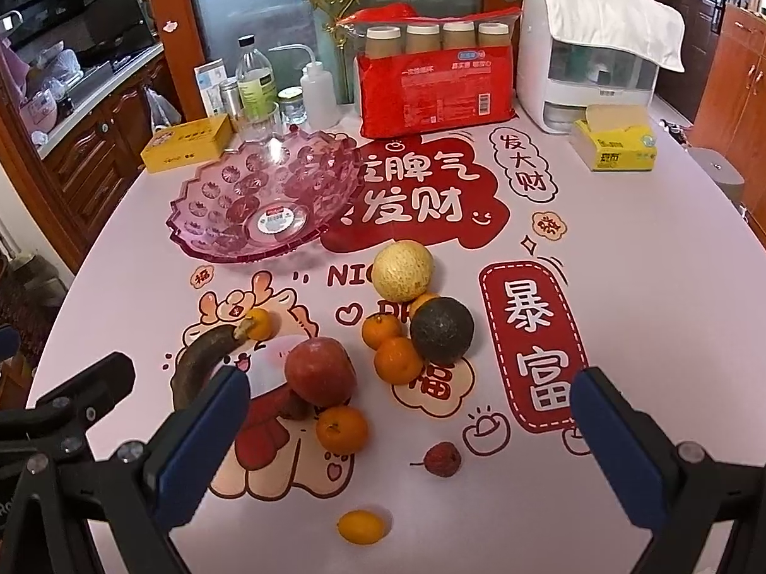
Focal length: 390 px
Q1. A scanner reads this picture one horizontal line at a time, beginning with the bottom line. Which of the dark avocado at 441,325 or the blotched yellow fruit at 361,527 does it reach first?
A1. The blotched yellow fruit

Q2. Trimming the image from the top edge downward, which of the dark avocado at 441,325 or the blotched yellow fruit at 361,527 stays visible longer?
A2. The blotched yellow fruit

